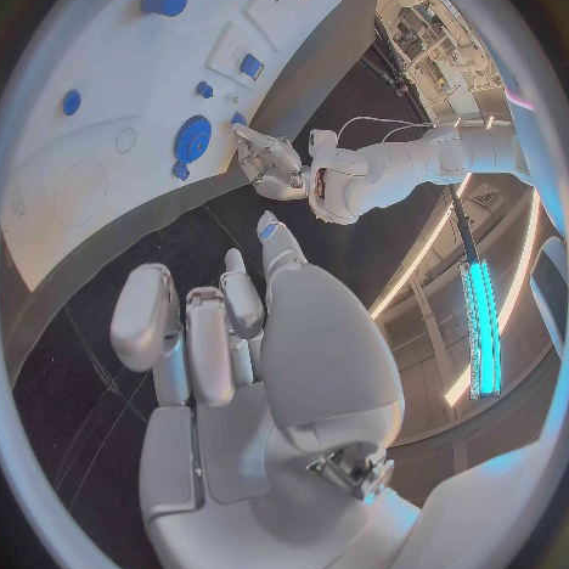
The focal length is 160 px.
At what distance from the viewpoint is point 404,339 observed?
2338 mm

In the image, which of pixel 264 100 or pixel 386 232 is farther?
pixel 386 232

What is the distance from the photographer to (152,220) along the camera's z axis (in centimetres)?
22.4

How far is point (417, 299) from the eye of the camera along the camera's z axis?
2.19m

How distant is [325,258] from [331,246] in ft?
0.27

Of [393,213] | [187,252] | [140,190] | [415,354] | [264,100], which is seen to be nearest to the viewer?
[140,190]

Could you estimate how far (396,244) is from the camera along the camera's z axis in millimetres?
1093

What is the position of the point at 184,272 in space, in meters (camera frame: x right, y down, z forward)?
(-0.494, -0.045, 0.719)

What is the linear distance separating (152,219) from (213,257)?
25.74 inches

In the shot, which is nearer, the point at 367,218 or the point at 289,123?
the point at 289,123

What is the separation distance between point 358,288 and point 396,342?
6.659 ft

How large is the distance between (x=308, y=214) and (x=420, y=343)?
2.65m

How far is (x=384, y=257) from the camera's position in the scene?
1123 millimetres

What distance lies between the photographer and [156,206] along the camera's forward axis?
0.687 ft

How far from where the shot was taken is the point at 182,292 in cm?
68.8

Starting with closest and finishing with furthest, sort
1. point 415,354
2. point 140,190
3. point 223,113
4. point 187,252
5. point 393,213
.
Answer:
point 140,190 → point 223,113 → point 187,252 → point 393,213 → point 415,354

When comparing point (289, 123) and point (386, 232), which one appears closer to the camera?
point (289, 123)

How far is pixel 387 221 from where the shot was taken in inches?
40.88

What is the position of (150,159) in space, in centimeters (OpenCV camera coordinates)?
(-16.5, -12.4, 13.9)

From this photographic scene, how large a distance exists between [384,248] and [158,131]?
52.66 inches

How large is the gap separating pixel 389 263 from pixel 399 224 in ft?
0.84

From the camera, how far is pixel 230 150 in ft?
0.97

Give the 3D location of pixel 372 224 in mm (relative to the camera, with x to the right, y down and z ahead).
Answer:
(632, -344, 1049)
